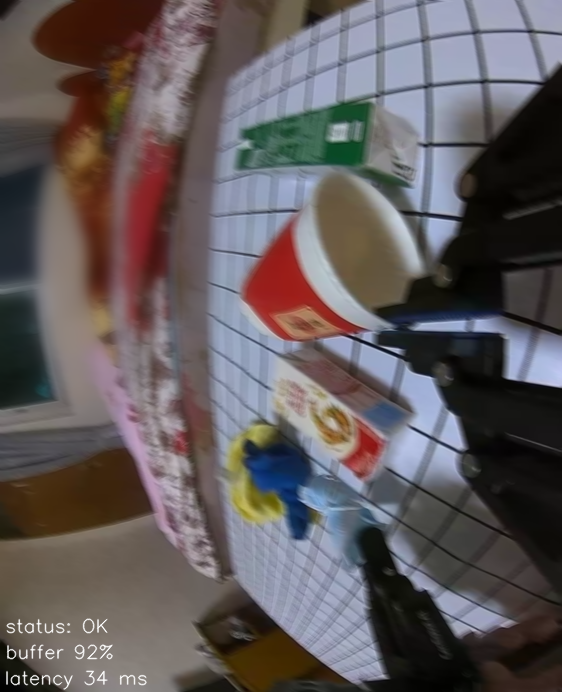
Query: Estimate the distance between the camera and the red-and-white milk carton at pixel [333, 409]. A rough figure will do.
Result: 19 cm.
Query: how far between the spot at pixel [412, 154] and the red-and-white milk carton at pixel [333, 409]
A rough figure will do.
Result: 17 cm.
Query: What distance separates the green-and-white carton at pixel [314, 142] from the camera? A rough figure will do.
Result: 13 cm.
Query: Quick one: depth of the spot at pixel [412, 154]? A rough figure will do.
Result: 13 cm.
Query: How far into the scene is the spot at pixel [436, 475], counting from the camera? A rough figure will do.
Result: 17 cm.
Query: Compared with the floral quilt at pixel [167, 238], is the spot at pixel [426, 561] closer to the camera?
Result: Yep.
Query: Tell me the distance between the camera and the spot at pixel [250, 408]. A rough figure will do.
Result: 35 cm.
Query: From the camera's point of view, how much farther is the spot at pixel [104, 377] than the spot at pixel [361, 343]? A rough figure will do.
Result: 117 cm.
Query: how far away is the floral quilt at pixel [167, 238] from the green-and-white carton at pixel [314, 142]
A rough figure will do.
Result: 33 cm.
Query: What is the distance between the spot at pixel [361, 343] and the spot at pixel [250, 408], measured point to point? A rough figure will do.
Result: 20 cm.
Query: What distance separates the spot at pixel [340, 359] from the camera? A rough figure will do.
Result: 22 cm.
